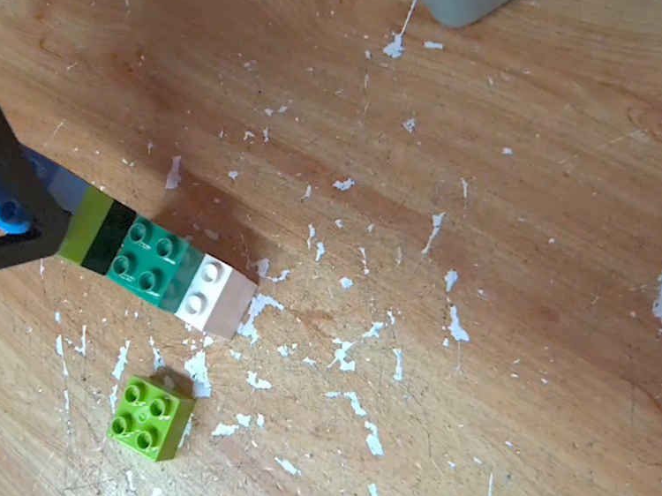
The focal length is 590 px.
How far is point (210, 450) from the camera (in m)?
0.31
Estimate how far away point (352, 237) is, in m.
0.31
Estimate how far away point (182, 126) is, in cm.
35.6
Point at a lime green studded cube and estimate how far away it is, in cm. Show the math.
Position in the image: (149, 423)
Opposite edges: (136, 453), (163, 389)
Apparent span = √((163 − 136)² + (453 − 389)²) = 69 px
Physical span ≈ 3.3 cm
Depth = focal length × physical span ÷ apparent span = 590 × 3.3 ÷ 69 = 28.2 cm
